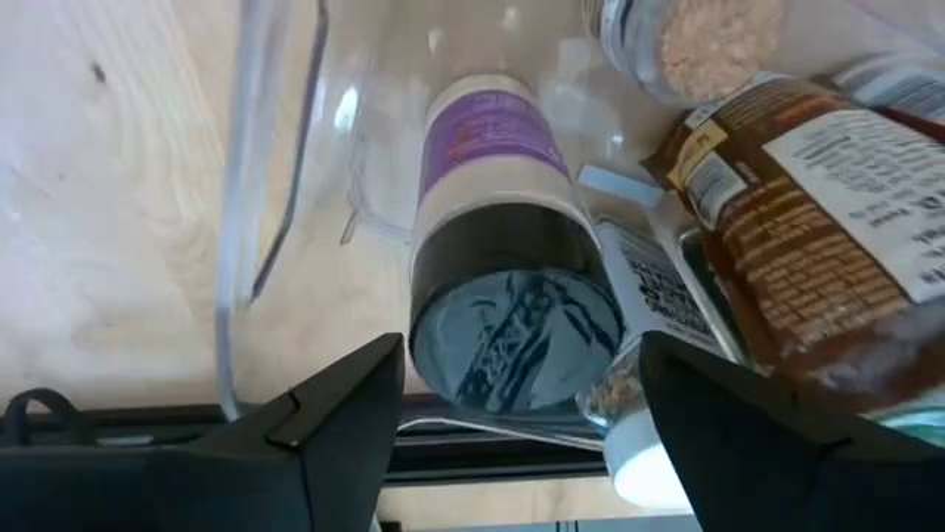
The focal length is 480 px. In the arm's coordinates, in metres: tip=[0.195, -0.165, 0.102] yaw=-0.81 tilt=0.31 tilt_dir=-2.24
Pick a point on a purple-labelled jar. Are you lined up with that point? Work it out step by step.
Purple-labelled jar: pixel (510, 266)
Going straight down, the gripper lands at: (520, 348)
Gap right in the picture ≈ -0.005 m
Gap up in the picture ≈ 0.028 m
Picture right, in the arm's axes = (cos(yaw), sin(yaw)) = (cos(-0.81), sin(-0.81)) = (0.689, -0.724)
Picture up, in the arm's axes = (-sin(yaw), cos(yaw)) = (0.724, 0.689)
Move = gap right × picture right + gap up × picture up = -0.005 × (0.689, -0.724) + 0.028 × (0.724, 0.689) = (0.017, 0.023) m
Target = tip + move = (0.195, -0.165) + (0.017, 0.023) = (0.212, -0.142) m
Distance to move = √(0.017² + 0.023²) = 0.029 m
Lined up (within 0.02 m)? 0.029 ≥ 0.02, so no
